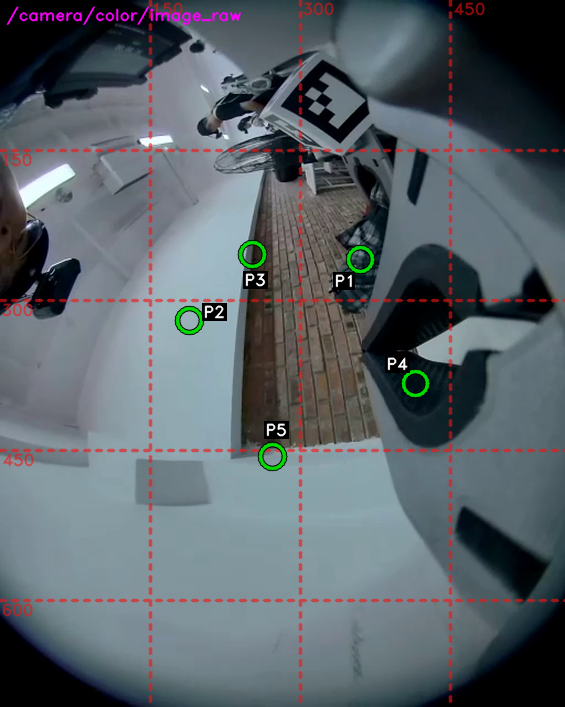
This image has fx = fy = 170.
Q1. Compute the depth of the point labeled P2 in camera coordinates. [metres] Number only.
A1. 0.84

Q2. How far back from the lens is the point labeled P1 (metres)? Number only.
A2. 0.17

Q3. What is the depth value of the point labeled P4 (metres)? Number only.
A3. 0.07

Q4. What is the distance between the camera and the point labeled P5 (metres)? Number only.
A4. 0.54

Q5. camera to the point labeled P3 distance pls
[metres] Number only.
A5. 1.21

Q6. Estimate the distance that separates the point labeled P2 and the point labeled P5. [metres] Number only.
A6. 0.79

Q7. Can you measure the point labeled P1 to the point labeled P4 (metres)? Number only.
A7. 0.16

